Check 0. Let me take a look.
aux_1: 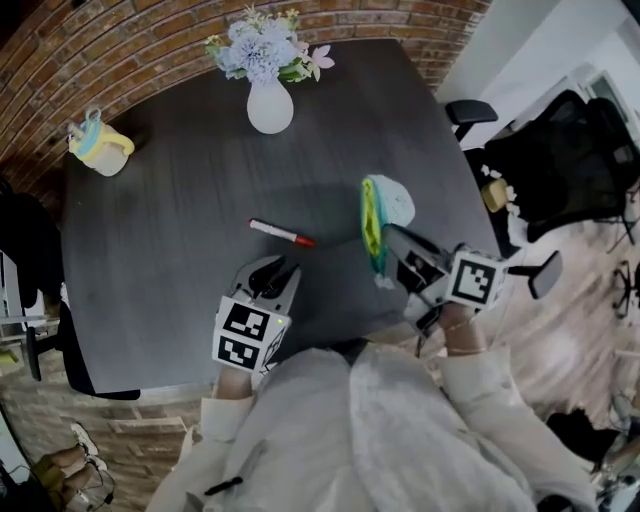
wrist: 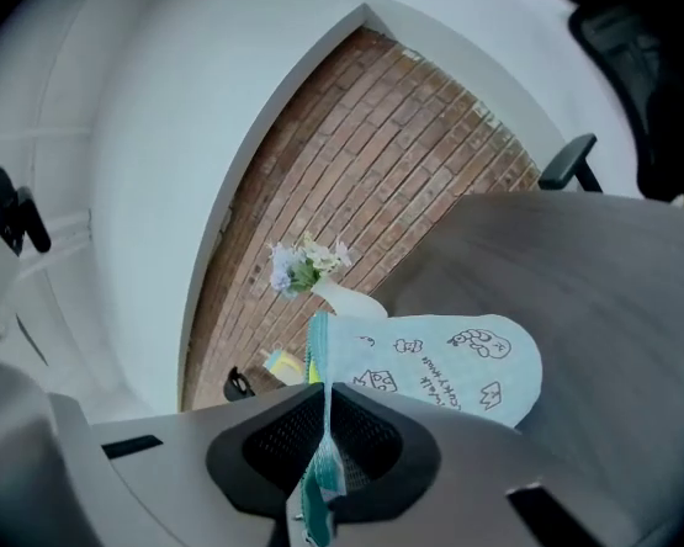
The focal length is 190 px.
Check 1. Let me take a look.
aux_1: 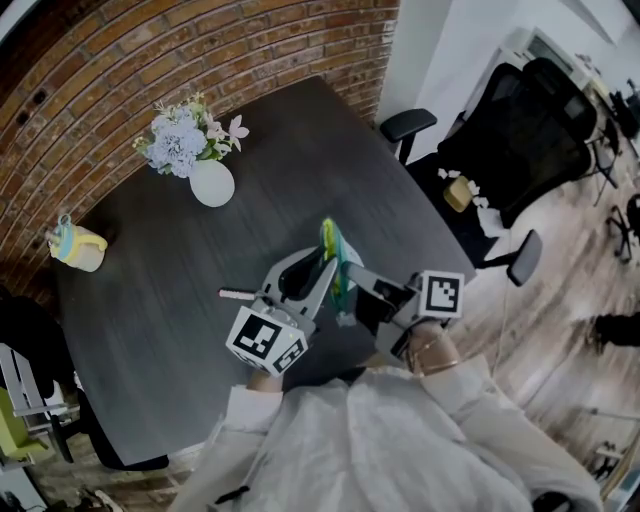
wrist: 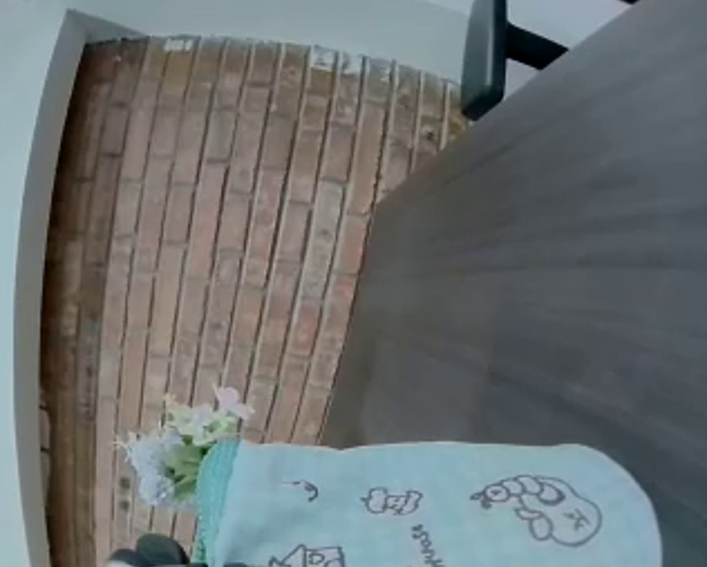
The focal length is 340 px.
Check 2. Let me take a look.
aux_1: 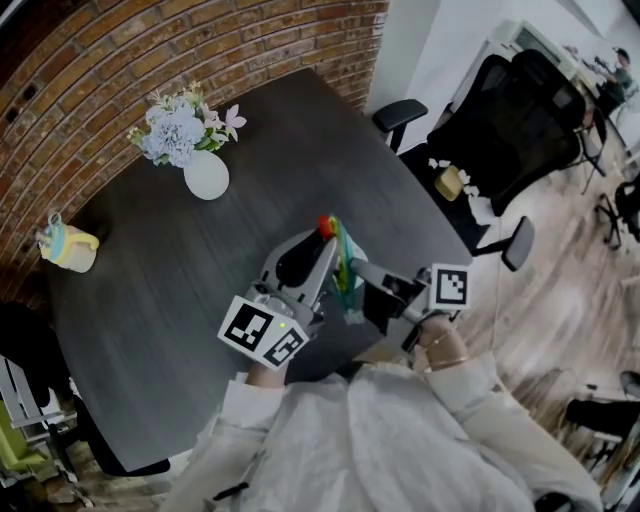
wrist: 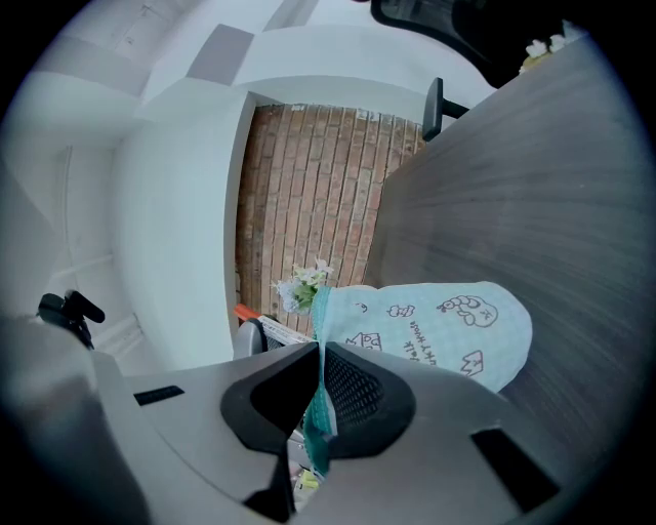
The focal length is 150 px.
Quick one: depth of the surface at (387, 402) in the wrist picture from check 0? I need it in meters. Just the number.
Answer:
0.075
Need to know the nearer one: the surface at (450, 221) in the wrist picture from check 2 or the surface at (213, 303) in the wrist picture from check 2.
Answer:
surface at (450, 221) in the wrist picture from check 2
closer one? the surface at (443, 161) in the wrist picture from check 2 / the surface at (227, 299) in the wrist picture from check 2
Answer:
surface at (443, 161) in the wrist picture from check 2
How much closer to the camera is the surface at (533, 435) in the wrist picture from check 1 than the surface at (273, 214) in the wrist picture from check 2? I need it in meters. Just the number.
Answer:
0.507
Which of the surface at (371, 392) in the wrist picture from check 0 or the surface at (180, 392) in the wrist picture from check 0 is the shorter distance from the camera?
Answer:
surface at (371, 392) in the wrist picture from check 0
